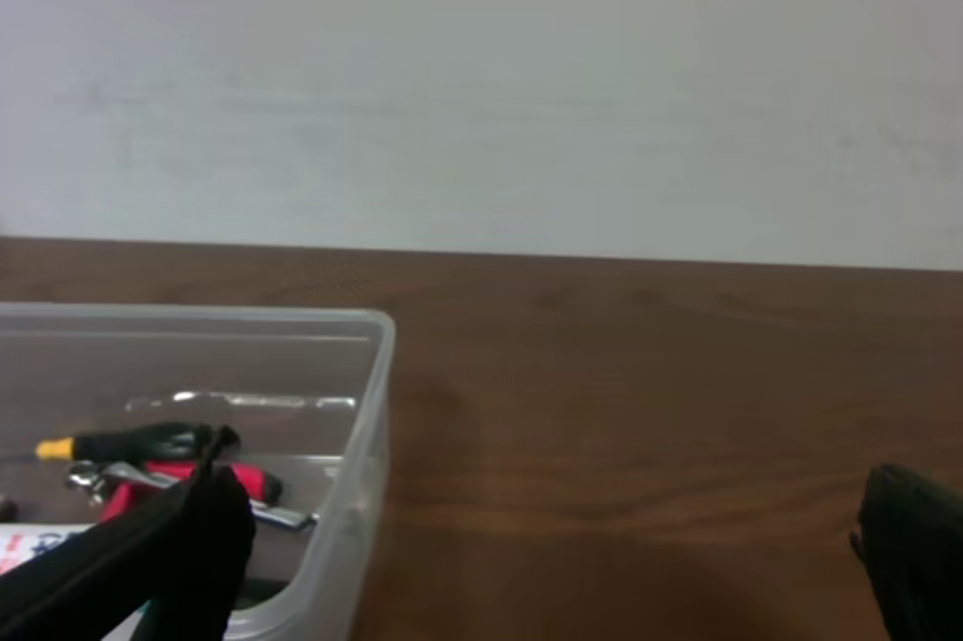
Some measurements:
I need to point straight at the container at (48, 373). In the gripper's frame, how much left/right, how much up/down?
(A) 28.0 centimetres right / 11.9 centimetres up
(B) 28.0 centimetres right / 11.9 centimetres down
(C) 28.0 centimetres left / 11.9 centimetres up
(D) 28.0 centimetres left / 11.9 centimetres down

D

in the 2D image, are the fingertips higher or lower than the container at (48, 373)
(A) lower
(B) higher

A

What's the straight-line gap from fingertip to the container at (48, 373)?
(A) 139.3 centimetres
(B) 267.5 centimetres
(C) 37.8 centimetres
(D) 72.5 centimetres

C

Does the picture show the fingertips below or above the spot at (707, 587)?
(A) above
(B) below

A

